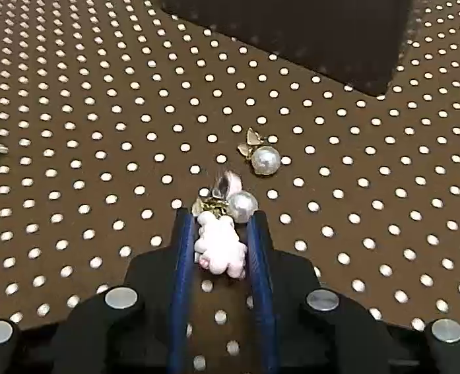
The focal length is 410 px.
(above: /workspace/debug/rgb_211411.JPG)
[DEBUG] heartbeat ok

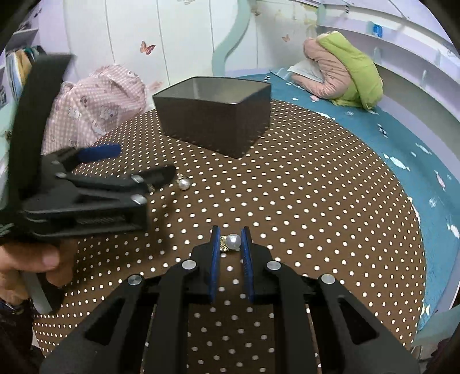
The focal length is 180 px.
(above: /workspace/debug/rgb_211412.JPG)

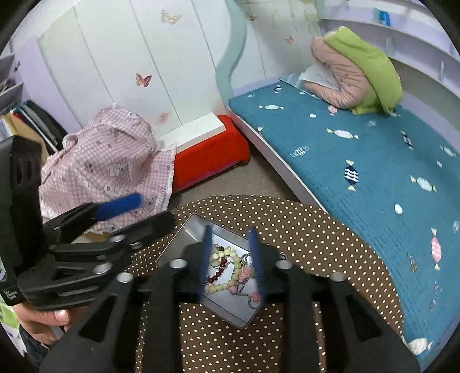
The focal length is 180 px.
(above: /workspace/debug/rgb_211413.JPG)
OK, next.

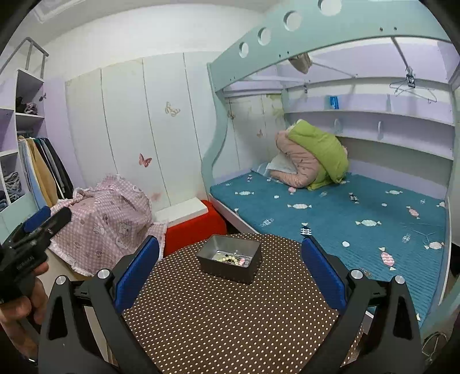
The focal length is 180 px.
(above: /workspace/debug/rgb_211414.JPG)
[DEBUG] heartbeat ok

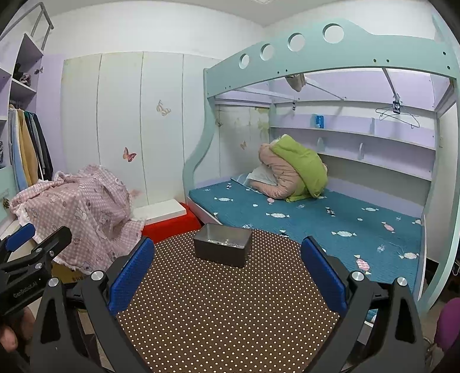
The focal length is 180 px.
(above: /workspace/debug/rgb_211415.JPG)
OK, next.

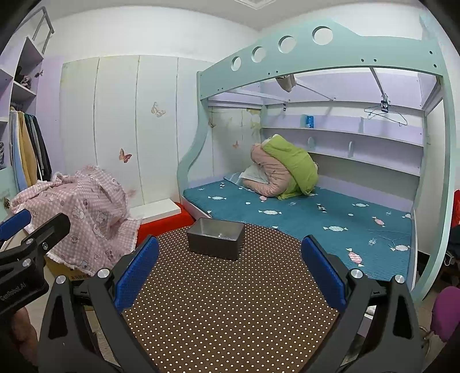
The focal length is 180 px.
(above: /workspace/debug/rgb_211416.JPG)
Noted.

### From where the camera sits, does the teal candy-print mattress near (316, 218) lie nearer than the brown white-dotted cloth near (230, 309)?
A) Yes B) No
B) No

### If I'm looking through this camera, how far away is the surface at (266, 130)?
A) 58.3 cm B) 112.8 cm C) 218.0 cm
C) 218.0 cm

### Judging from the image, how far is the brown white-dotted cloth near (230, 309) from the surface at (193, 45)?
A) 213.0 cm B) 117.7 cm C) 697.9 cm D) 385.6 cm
A) 213.0 cm

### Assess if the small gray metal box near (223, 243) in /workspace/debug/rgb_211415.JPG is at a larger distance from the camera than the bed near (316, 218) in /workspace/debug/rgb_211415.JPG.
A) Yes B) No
B) No

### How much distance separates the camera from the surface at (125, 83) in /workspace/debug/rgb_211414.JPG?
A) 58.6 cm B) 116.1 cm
B) 116.1 cm

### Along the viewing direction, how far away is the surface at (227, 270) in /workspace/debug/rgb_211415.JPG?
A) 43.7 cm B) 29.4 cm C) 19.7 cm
A) 43.7 cm

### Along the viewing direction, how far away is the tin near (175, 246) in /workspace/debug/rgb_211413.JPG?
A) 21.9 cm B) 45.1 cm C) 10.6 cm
A) 21.9 cm

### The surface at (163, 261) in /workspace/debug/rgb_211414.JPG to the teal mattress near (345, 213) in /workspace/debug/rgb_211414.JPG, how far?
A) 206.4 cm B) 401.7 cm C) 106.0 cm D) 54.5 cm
C) 106.0 cm

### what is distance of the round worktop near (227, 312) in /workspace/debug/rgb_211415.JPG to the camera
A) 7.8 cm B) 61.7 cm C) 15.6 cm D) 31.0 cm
D) 31.0 cm

